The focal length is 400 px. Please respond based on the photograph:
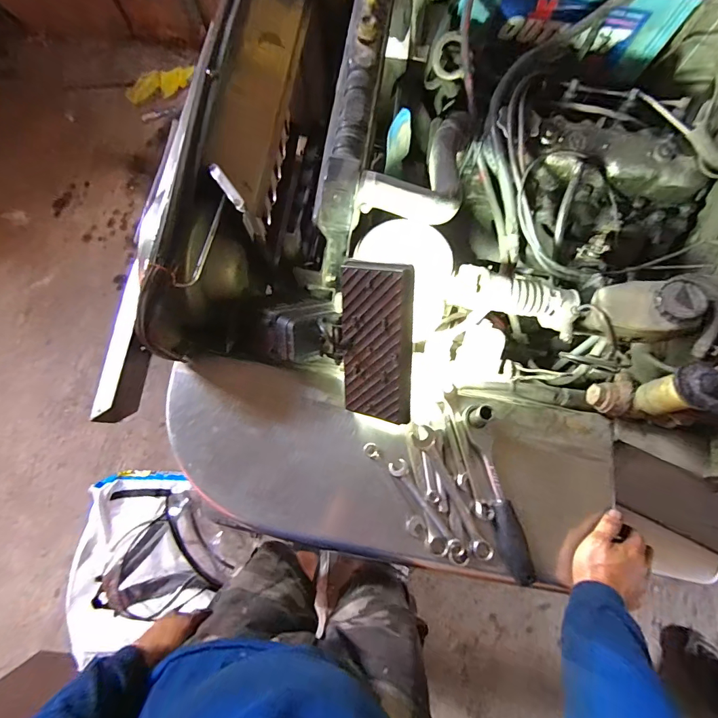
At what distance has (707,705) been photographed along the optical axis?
1.188m

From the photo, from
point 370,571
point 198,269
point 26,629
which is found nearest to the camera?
point 198,269

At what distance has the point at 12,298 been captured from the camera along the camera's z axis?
149.5 cm

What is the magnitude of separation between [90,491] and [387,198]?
4.414 ft

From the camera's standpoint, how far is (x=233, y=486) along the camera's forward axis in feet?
1.948

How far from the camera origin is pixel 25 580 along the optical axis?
1.302m

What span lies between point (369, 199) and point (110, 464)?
1.289m

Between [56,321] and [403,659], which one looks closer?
[403,659]

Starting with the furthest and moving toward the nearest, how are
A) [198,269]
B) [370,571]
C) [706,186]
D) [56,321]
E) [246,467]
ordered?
[56,321] > [370,571] > [706,186] > [246,467] > [198,269]

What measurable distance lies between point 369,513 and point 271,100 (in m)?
0.680

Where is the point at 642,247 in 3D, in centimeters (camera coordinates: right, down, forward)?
(55.0, -21.6, 77.8)

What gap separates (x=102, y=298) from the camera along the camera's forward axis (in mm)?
1462

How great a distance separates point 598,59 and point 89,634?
6.352 feet

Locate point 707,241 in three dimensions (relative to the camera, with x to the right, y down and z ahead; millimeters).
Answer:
(655, -221, 755)

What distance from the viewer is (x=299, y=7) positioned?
71.8 centimetres

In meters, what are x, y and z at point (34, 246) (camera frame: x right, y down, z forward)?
(-1.234, -0.430, 1.521)

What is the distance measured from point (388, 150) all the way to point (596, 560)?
0.736 m

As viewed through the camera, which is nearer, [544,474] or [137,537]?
[544,474]

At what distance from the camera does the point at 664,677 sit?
49.12 inches

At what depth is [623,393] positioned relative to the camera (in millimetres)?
579

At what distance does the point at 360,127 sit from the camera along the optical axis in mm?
603

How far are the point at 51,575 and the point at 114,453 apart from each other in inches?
17.28

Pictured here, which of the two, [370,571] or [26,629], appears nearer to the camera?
[370,571]
